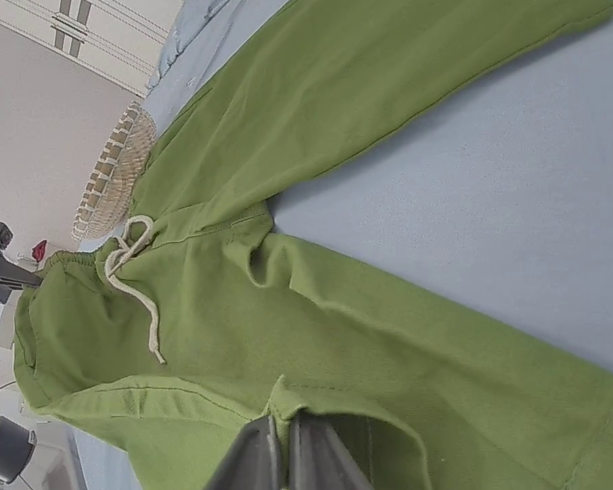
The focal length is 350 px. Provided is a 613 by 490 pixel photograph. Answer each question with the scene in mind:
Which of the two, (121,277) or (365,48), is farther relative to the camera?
(121,277)

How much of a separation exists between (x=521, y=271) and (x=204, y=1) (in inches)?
39.59

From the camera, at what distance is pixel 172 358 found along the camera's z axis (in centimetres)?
21.9

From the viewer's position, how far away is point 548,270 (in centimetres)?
9.3

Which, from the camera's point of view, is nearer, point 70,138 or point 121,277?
point 121,277

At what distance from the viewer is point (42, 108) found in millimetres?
2379

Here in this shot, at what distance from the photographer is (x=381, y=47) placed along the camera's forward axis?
17.8 cm

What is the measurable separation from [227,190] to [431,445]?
0.181 meters

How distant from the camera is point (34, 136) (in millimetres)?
2489

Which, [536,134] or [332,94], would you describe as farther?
[332,94]

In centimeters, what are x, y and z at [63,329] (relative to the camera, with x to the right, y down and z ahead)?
(-24.3, 8.6, 29.8)

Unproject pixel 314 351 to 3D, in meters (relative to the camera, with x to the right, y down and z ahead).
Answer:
(0.004, 0.044, 0.143)

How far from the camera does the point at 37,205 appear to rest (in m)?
2.690

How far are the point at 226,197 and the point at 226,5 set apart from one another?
2.429 feet

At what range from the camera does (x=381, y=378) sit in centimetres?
11.8

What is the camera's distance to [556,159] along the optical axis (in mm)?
101

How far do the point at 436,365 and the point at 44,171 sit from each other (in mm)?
3549

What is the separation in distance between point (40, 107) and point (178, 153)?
3.104 m

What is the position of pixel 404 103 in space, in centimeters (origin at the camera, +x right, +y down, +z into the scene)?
(4.3, -6.1, 14.4)

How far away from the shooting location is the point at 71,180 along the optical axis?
277.0 cm

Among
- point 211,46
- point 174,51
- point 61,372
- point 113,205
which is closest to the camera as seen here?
point 61,372

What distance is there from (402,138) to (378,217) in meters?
0.040

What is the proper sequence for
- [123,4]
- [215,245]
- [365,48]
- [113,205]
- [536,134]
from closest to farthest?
1. [536,134]
2. [365,48]
3. [215,245]
4. [113,205]
5. [123,4]
